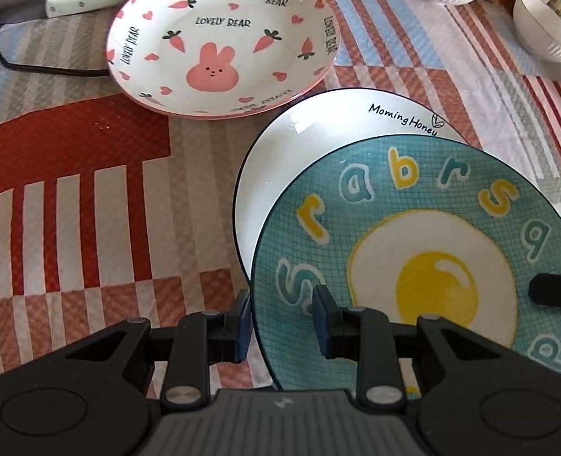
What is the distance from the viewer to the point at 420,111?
24.8 centimetres

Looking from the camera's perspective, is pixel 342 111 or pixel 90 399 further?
pixel 342 111

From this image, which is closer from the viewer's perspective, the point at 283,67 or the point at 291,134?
the point at 291,134

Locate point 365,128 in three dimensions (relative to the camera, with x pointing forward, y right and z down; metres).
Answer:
(0.248, 0.064, -0.075)

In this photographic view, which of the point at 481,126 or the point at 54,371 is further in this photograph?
the point at 481,126

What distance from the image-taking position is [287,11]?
286 millimetres

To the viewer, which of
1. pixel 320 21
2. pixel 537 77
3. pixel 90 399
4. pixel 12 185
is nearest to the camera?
pixel 90 399

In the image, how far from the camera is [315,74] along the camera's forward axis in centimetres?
24.9

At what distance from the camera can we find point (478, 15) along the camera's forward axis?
353 millimetres

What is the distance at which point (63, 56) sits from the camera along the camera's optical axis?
257mm

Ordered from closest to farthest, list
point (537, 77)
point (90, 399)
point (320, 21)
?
point (90, 399) < point (320, 21) < point (537, 77)

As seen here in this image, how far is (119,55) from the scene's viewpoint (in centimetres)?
23.7

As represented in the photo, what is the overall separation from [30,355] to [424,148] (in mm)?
311

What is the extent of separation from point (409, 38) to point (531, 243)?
10.03 inches

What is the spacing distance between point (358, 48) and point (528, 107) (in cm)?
22.5

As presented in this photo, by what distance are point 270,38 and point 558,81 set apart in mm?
431

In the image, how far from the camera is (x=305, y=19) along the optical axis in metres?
0.279

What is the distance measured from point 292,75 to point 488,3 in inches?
15.28

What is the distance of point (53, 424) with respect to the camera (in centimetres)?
4.7

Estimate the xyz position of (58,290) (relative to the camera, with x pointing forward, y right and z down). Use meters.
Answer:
(0.211, -0.162, 0.046)

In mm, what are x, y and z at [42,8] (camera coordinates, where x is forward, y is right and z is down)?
(257, -268, -243)

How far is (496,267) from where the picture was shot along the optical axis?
17.8 centimetres

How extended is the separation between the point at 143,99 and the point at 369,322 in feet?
0.708
